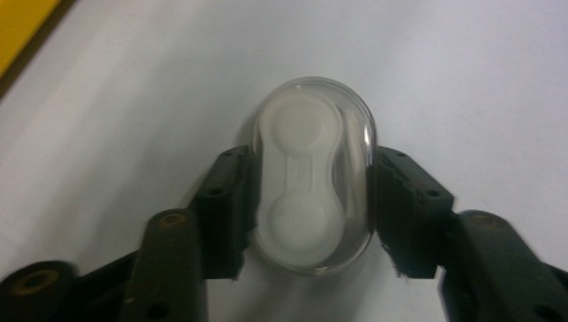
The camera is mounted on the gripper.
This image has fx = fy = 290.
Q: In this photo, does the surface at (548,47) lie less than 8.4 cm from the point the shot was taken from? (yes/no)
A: No.
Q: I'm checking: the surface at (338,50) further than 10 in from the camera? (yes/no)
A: No.
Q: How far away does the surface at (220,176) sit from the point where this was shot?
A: Approx. 7.9 cm.
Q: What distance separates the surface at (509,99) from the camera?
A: Approx. 11.5 cm.
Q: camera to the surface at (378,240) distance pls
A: Approx. 10.2 cm.
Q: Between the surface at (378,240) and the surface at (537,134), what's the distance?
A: Approx. 7.7 cm.
